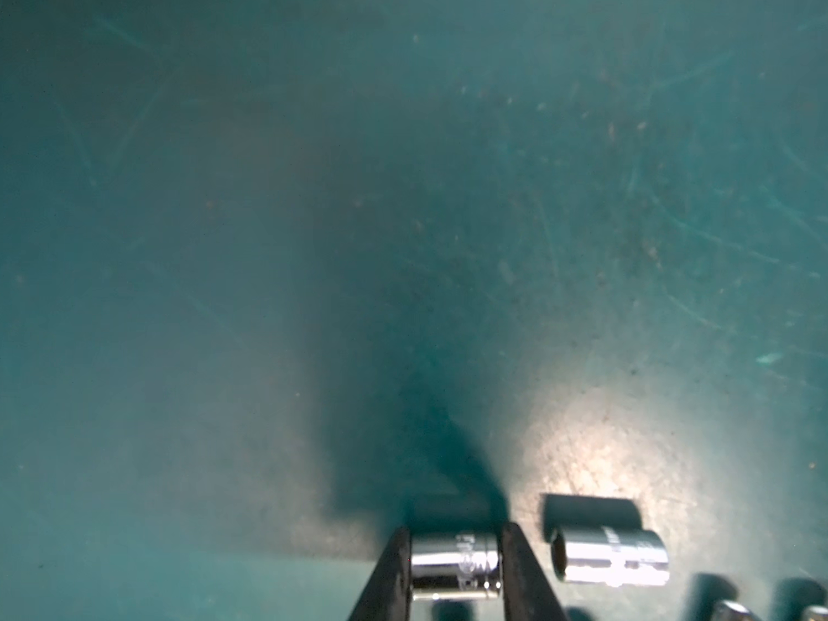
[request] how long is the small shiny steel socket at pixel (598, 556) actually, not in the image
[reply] Best guess, 29 millimeters.
